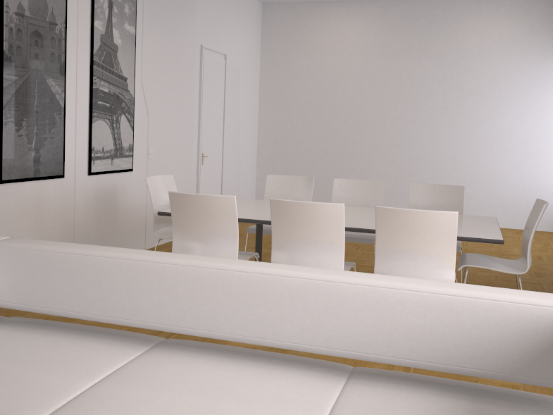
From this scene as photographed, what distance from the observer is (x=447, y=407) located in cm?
194

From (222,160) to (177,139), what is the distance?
72.0 inches

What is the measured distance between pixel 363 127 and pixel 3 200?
6521 millimetres

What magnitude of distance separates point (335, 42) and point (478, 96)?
242 cm

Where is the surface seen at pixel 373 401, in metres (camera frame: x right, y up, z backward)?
(0.30, -0.60, -1.96)

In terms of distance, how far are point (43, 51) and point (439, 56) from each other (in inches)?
257

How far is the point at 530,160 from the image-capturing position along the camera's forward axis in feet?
30.8

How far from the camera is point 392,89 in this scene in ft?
32.4

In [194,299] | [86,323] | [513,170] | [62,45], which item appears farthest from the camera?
[513,170]

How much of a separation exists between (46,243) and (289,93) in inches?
322

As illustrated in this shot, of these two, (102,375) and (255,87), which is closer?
(102,375)

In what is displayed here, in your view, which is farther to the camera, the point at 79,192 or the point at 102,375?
the point at 79,192

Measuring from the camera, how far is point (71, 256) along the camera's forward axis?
2.44 m

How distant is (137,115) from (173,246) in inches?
105

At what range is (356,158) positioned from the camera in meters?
10.2

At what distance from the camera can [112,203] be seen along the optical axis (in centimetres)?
614

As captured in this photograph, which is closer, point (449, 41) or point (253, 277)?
point (253, 277)

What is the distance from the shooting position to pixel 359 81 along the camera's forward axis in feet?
32.9

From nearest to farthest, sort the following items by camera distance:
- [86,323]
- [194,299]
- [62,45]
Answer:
[194,299] < [86,323] < [62,45]

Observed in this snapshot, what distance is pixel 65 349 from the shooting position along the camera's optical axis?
2.29 metres

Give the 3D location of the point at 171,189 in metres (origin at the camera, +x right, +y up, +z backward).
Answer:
(-0.91, 0.15, -5.40)

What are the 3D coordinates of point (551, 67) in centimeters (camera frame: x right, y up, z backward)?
(407, 207, -916)

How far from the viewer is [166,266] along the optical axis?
2.32 metres
